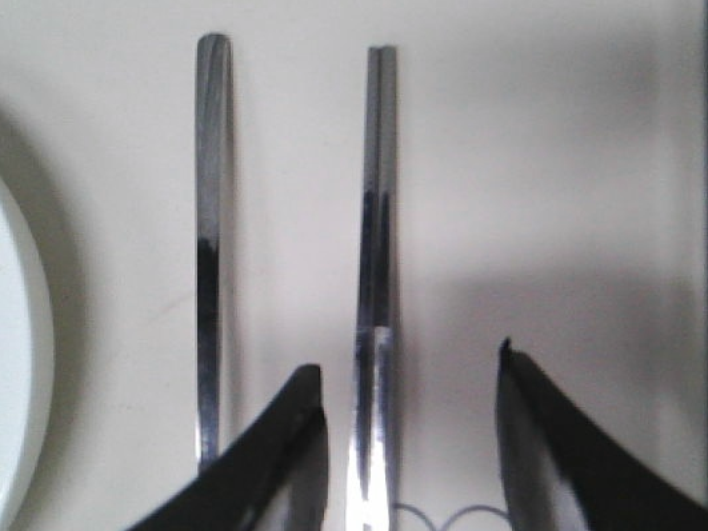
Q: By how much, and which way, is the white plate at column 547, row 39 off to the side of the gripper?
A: 1.4 inches to the right.
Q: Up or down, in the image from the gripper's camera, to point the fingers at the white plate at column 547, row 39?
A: Up.
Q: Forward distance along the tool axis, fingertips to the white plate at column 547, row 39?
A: 3.3 inches.
